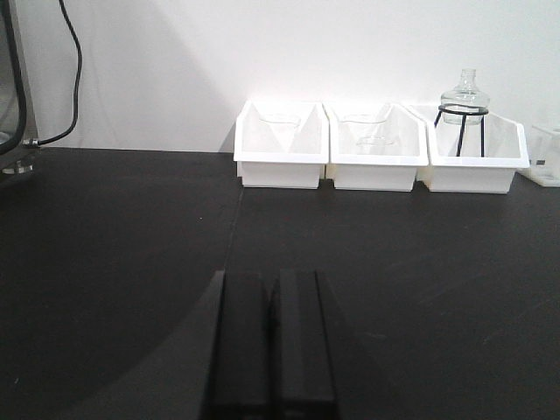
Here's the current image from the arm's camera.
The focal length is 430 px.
Seen from the camera, the spot at pixel (210, 75) lies at a depth of eighty-five centimetres.
The range from the camera to the spot at pixel (535, 239) is fifty-seven centimetres.
Straight-line distance, the spot at pixel (323, 87) to the spot at pixel (535, 239): forty-seven centimetres.
The depth offset of the spot at pixel (211, 147) relative to the spot at pixel (395, 351) is fifty-four centimetres.
For the spot at pixel (241, 180) versus the spot at pixel (323, 87), closer to the camera is the spot at pixel (241, 180).
From where the picture was taken, the spot at pixel (27, 317) is about forty centimetres away.
